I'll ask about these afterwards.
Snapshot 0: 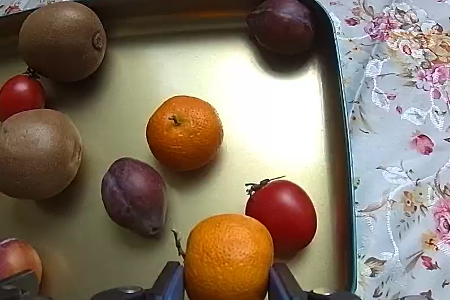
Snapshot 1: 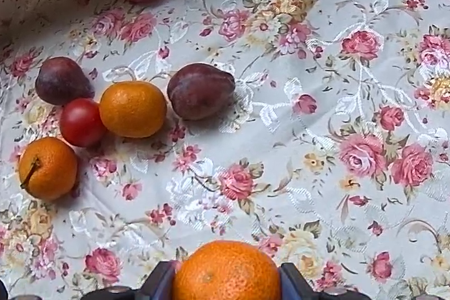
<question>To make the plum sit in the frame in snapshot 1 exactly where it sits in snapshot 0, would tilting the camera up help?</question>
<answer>yes</answer>
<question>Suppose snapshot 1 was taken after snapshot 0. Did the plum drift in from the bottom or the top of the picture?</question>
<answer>the bottom</answer>
